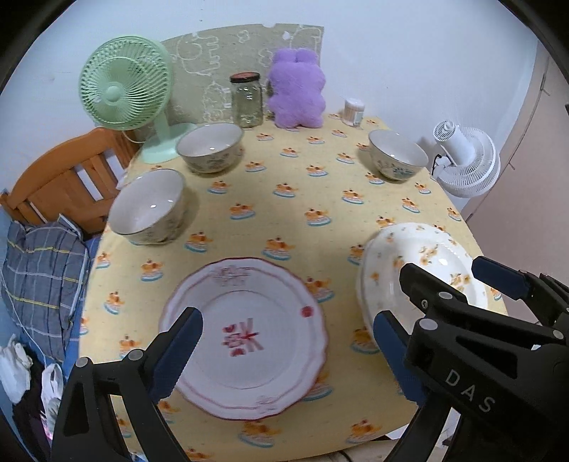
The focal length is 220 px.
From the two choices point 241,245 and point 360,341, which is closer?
point 360,341

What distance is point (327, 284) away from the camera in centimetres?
26.9

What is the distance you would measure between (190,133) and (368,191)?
357 millimetres

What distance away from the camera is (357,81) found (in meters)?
0.477

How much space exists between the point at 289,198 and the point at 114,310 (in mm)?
324

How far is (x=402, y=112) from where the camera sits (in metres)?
0.565

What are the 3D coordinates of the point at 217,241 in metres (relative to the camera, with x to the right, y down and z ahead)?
(-0.098, -0.010, 0.300)

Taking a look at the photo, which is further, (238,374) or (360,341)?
(360,341)

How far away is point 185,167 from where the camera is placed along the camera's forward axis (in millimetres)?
398

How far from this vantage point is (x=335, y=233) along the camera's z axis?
1.022ft

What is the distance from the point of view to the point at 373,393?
192 mm

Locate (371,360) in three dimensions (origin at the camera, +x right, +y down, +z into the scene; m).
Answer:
(0.098, 0.129, 0.215)

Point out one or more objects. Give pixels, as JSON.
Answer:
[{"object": "blue checked cushion", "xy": [39, 277]}, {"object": "wooden chair", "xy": [68, 178]}]

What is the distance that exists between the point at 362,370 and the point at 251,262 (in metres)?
0.179

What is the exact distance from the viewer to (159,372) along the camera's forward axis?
0.063 metres

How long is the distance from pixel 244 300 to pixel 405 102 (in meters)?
0.765

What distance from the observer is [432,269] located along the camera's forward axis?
0.868ft

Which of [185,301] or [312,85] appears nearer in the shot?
[185,301]
